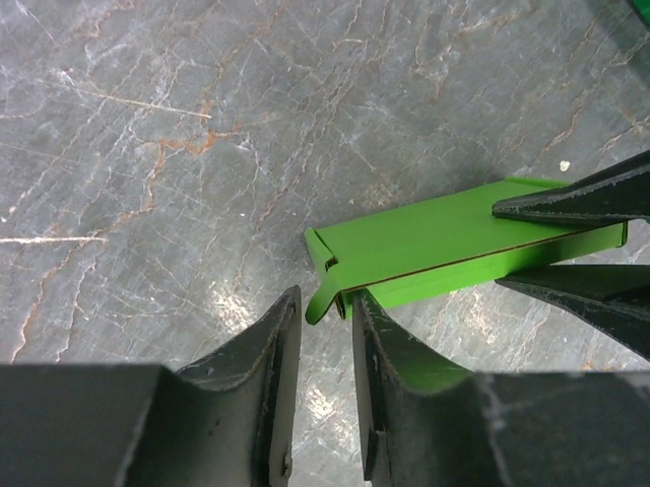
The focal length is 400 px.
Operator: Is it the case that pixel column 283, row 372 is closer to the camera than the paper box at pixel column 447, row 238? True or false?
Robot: true
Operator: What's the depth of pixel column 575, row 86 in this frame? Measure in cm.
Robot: 24.4
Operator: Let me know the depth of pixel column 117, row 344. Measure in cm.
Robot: 22.1
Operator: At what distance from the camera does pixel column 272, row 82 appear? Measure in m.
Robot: 0.224
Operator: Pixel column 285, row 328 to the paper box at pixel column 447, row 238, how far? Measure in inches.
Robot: 3.5
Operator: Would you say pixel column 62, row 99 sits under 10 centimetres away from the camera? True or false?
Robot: false
